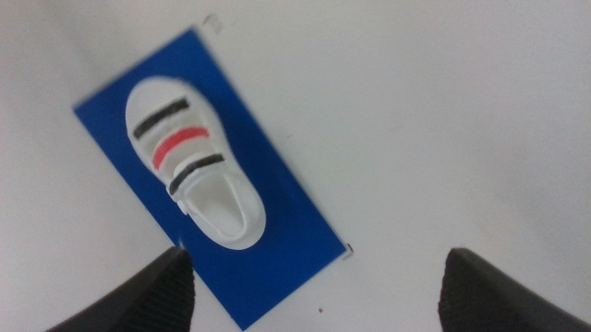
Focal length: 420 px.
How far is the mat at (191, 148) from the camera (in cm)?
30.0
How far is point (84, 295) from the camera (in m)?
0.295
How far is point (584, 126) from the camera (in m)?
0.333
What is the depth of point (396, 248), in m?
0.319
